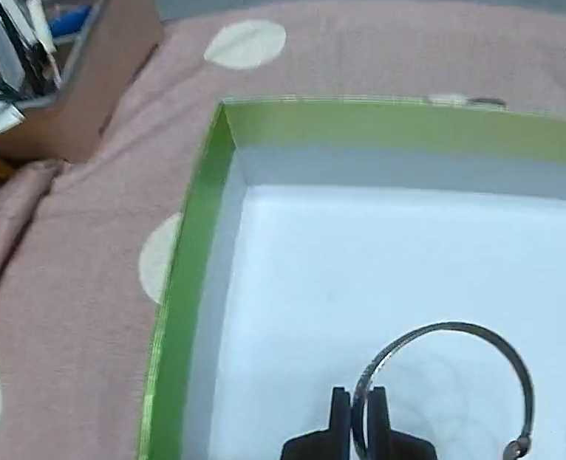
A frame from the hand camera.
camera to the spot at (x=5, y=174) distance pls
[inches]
About 12.5 inches
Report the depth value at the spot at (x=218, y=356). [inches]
About 9.0 inches
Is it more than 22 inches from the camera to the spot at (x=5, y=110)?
Nope
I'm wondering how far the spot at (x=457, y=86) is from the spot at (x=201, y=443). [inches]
About 11.8 inches
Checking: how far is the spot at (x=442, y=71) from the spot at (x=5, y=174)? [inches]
About 14.0 inches
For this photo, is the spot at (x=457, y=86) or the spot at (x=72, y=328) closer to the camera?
The spot at (x=72, y=328)
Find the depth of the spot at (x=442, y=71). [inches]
About 13.0 inches
